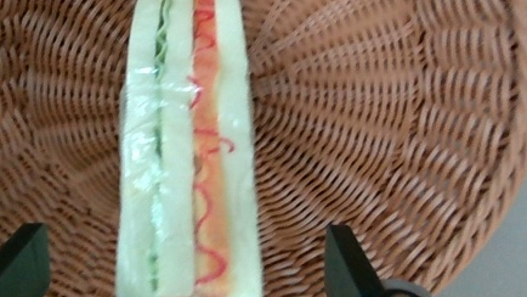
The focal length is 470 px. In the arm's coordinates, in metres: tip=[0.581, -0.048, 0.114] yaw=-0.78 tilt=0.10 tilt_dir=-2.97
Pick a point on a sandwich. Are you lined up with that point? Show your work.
Sandwich: at (192, 160)
Where the gripper would land: (190, 231)
Error right in the image ~ -0.001 m
Error up in the image ~ 0.019 m
Image right, in the arm's axes = (cos(yaw), sin(yaw)) = (cos(-0.78), sin(-0.78)) = (0.711, -0.703)
Image up, in the arm's axes = (-sin(yaw), cos(yaw)) = (0.703, 0.711)
Move = error right * image right + error up * image up = -0.001 * (0.711, -0.703) + 0.019 * (0.703, 0.711) = (0.013, 0.014) m
Goal = tip + move = (0.581, -0.048) + (0.013, 0.014) = (0.594, -0.034) m
Length of the move = sqrt(0.013**2 + 0.014**2) = 0.019 m
Lined up (within 0.02 m)? 0.019 < 0.02, so yes
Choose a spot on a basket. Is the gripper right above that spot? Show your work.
Basket: at (404, 26)
Where the gripper would land: (190, 231)
Error right in the image ~ 0.100 m
Error up in the image ~ 0.058 m
Image right, in the arm's axes = (cos(yaw), sin(yaw)) = (cos(-0.78), sin(-0.78)) = (0.711, -0.703)
Image up, in the arm's axes = (-sin(yaw), cos(yaw)) = (0.703, 0.711)
Move = error right * image right + error up * image up = 0.100 * (0.711, -0.703) + 0.058 * (0.703, 0.711) = (0.112, -0.029) m
Goal = tip + move = (0.581, -0.048) + (0.112, -0.029) = (0.693, -0.077) m
Length of the move = sqrt(0.112**2 + (-0.029)**2) = 0.116 m
Lined up (within 0.02 m)? 0.116 >= 0.02, so no
